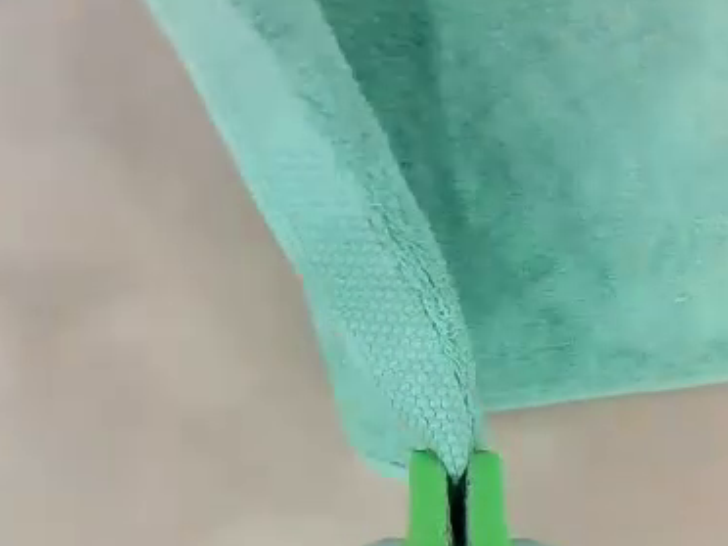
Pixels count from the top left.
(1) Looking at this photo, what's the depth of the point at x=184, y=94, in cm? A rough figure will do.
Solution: About 24 centimetres.
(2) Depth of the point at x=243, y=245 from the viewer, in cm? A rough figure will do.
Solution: Maybe 25 centimetres.
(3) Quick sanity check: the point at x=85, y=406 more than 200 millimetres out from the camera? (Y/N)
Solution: Y
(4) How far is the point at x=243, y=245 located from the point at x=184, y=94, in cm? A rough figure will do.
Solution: approx 6 centimetres
